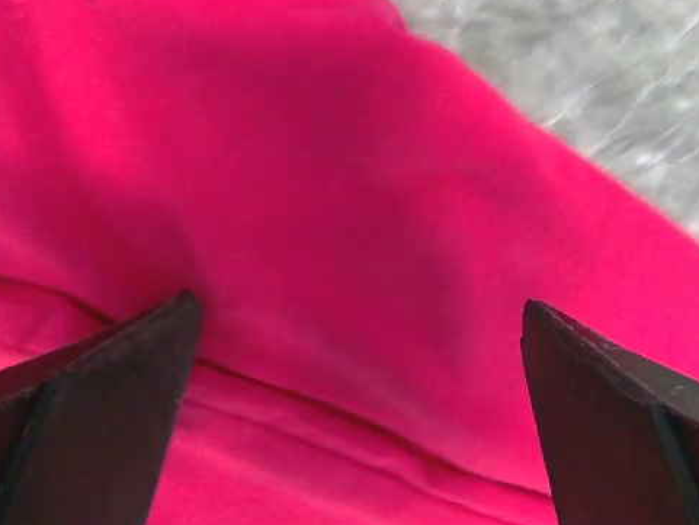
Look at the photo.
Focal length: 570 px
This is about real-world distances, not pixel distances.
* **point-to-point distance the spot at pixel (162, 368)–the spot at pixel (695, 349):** 18.5 centimeters
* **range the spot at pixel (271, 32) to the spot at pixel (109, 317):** 7.9 centimeters
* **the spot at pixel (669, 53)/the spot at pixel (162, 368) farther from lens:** the spot at pixel (669, 53)
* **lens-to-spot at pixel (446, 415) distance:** 18.0 centimeters
